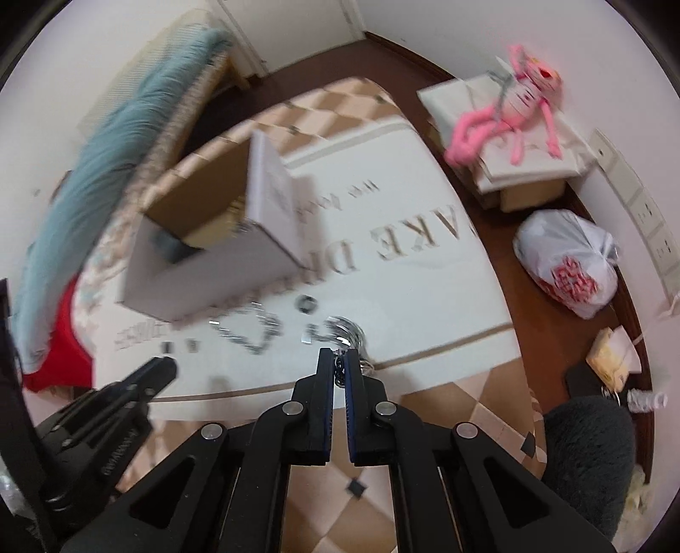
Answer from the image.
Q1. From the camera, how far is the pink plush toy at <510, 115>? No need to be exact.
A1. about 45 centimetres

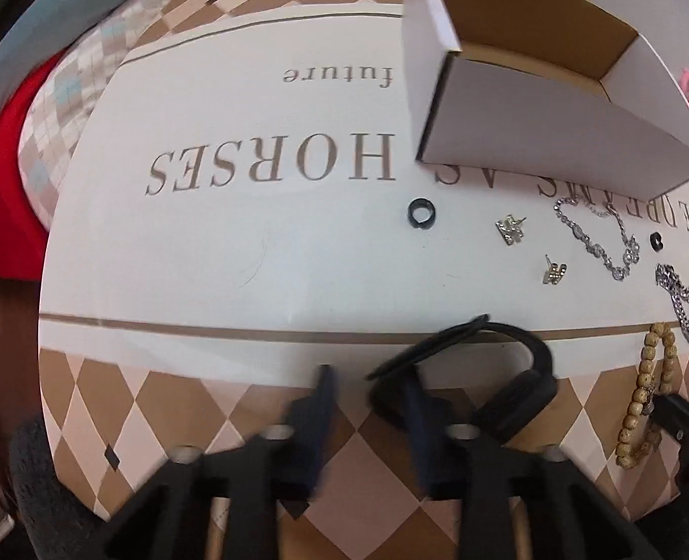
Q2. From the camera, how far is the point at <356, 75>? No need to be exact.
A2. about 16 centimetres

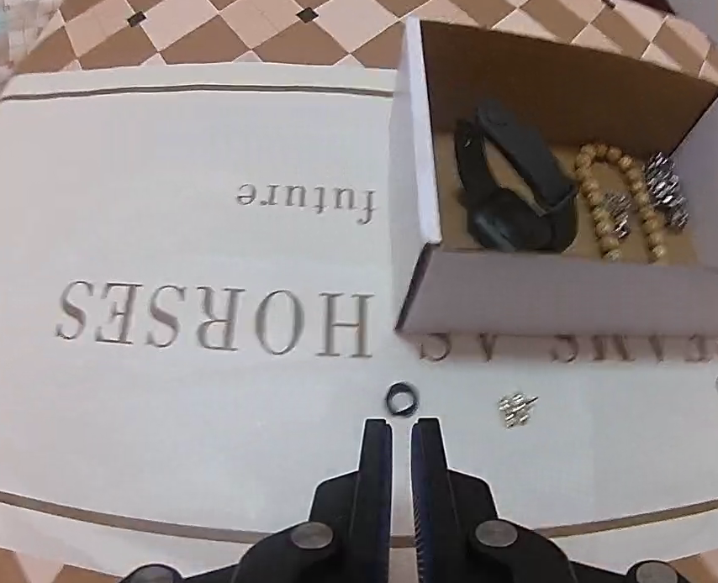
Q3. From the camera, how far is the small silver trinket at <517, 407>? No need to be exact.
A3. about 20 centimetres

